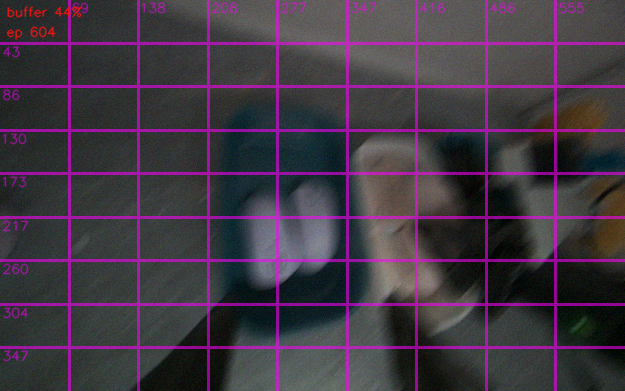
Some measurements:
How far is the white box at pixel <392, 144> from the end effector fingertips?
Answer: about 302 mm
